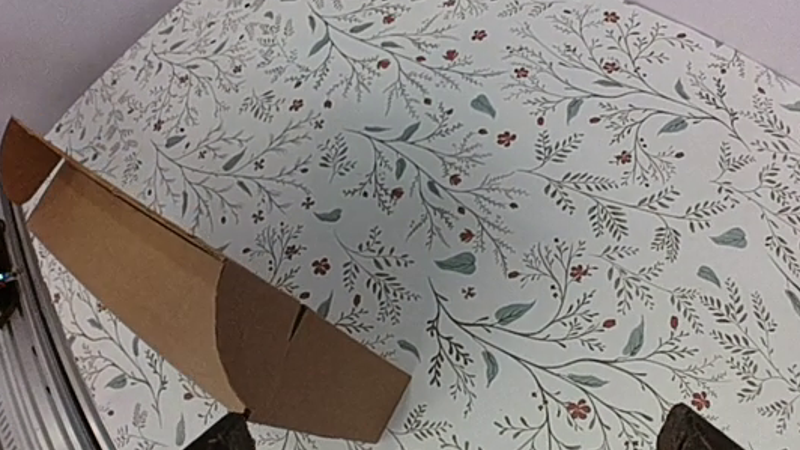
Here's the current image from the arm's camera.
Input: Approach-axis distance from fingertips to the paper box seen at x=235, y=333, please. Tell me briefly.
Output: Approximately 7.6 centimeters.
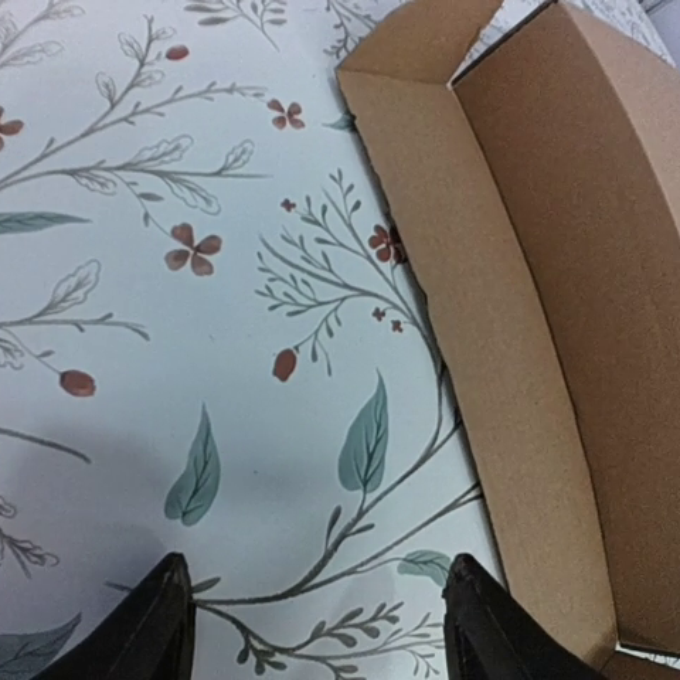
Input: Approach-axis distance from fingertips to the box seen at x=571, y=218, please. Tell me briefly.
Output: Approximately 8.5 centimeters.
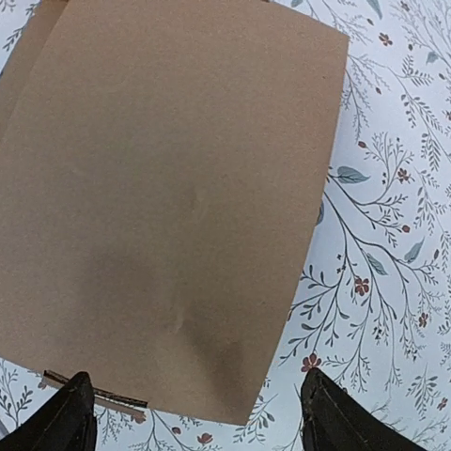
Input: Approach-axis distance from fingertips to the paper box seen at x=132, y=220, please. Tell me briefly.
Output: Approximately 8.1 centimeters.
